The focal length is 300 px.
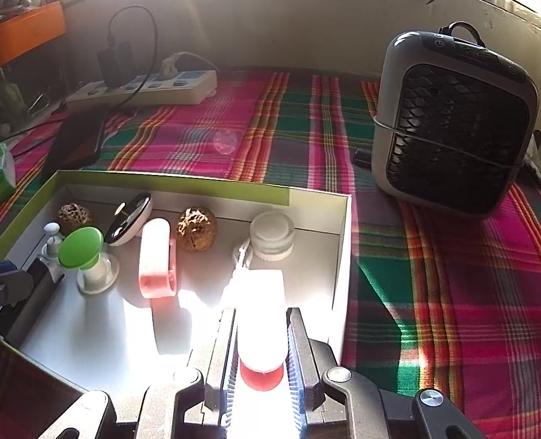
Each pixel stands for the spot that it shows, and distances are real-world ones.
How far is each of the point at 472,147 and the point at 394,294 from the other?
11.4 centimetres

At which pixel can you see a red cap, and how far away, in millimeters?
(262,380), 96 millimeters

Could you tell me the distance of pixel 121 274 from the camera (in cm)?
18.2

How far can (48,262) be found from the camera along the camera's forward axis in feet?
0.55

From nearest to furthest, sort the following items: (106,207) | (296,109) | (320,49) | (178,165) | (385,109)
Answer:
1. (385,109)
2. (106,207)
3. (178,165)
4. (296,109)
5. (320,49)

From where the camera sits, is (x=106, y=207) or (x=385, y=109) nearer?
(x=385, y=109)

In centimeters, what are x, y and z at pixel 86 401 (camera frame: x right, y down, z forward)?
(-4.8, 4.7, 5.8)

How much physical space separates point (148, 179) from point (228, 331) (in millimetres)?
144

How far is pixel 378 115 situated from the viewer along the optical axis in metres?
0.20

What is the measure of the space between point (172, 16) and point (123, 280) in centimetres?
47.9

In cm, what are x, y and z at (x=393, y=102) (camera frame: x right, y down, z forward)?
(8.2, -8.0, 18.1)

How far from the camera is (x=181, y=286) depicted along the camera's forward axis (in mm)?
176

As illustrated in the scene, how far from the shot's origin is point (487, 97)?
144 mm

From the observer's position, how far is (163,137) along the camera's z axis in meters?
0.30

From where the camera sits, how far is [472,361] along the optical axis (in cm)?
13.5

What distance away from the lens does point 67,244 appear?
162mm

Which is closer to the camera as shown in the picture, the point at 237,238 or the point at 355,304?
the point at 355,304

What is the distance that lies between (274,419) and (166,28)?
1.897 feet

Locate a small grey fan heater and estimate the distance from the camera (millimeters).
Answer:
(454,128), 169 millimeters
